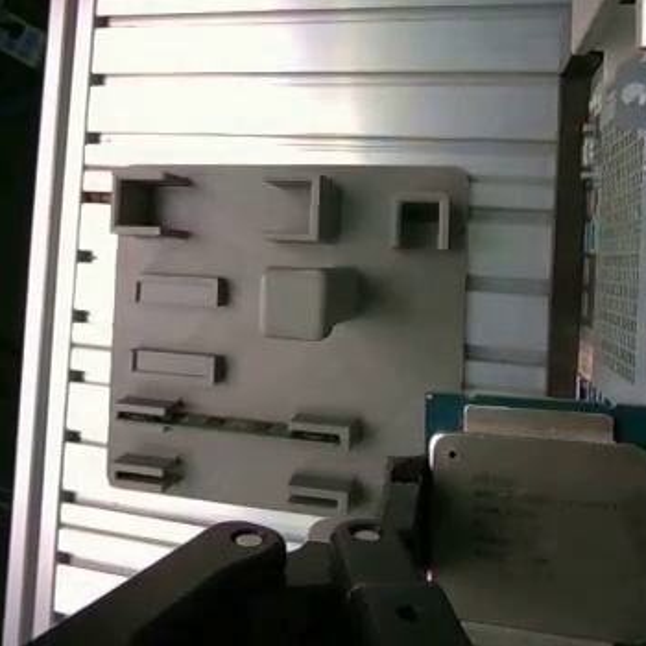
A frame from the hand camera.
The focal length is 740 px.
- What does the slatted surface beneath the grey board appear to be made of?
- Metal, probably aluminium.
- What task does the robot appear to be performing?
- Handling a computer processor.
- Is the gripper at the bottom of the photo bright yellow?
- No, it is black.
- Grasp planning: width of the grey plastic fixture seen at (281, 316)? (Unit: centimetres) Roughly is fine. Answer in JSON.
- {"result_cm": 21}
